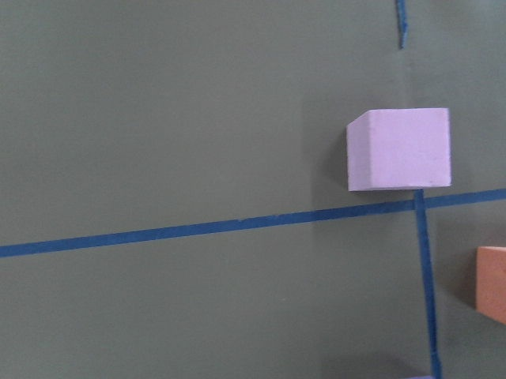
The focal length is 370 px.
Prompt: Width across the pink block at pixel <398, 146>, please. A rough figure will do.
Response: 8 cm wide.

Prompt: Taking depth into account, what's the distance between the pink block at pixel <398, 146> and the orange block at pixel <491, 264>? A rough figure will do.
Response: That's roughly 15 cm.

